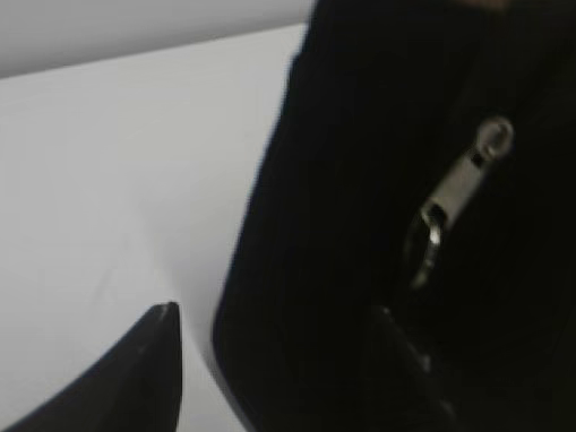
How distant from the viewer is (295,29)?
0.578 metres

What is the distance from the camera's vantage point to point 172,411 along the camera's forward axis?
0.362 feet

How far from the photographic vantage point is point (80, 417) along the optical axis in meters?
0.075

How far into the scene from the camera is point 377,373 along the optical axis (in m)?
0.111

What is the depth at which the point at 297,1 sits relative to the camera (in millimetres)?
574

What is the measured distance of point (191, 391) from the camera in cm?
26.7

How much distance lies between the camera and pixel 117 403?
7.9 cm
